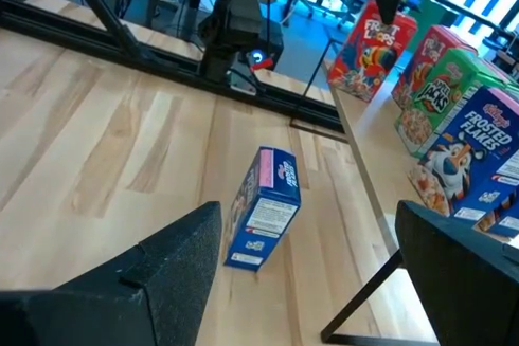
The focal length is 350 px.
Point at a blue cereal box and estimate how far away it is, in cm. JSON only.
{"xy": [495, 143], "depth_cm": 29.4}
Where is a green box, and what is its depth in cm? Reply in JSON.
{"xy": [460, 73], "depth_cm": 38.4}
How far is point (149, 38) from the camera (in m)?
0.698
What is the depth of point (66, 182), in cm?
38.0
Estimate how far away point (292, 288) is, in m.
0.391
